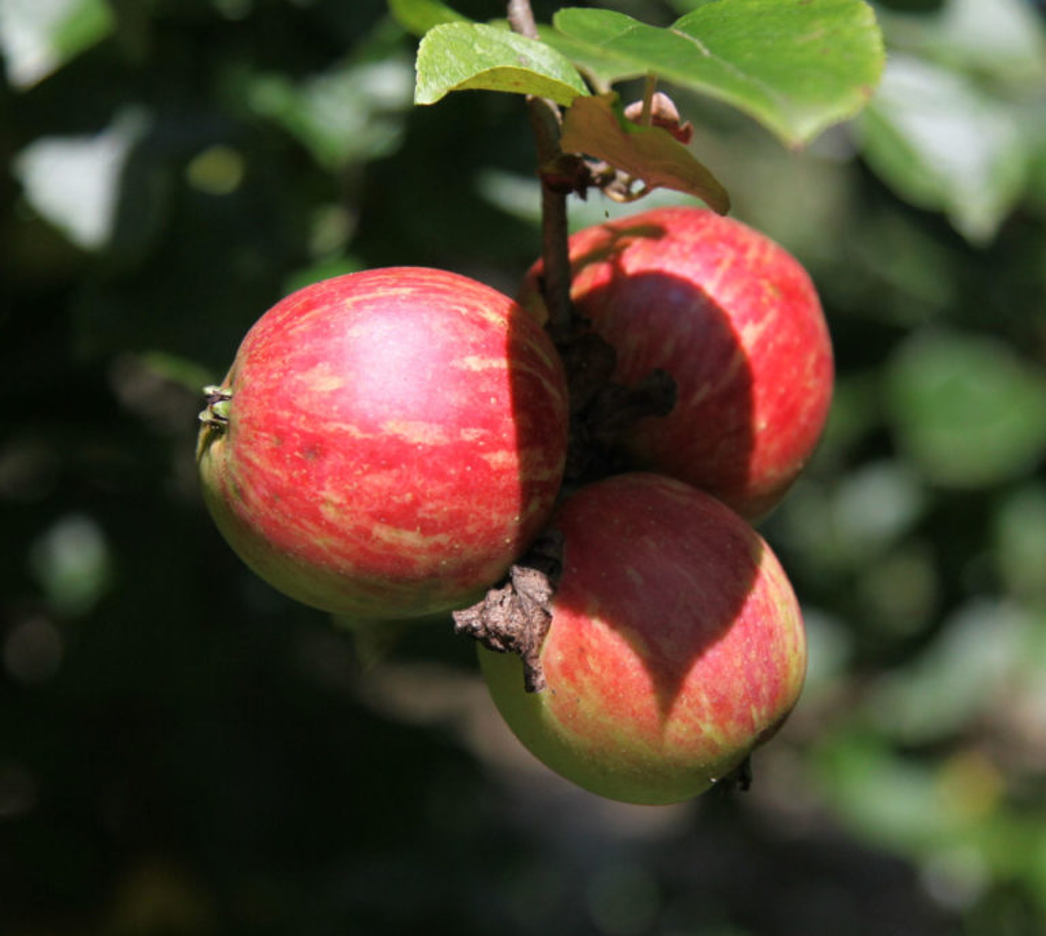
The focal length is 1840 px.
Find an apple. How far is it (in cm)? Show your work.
Position in the image: (386, 442)
Endpoints: (222, 532), (555, 352)
Size in the image = √((555 - 222)² + (532 - 352)²) = 379 px
Actual size ≈ 7.0 cm
Distance = focal length × actual size / size in the image = 1840 × 7.0 / 379 = 34.0 cm
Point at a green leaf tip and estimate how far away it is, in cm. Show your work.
Position in the image: (492, 64)
Endpoints: (418, 56), (580, 76)
Size in the image = √((580 - 418)² + (76 - 56)²) = 163 px
Actual size ≈ 2.9 cm
Distance = focal length × actual size / size in the image = 1840 × 2.9 / 163 = 32.7 cm
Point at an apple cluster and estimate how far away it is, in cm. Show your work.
Position in the image: (508, 496)
Endpoints: (230, 371), (791, 589)
Size in the image = √((791 - 230)² + (589 - 371)²) = 602 px
Actual size ≈ 11.6 cm
Distance = focal length × actual size / size in the image = 1840 × 11.6 / 602 = 35.5 cm
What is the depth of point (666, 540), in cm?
36.0
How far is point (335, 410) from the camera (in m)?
0.334
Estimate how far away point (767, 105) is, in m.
0.283
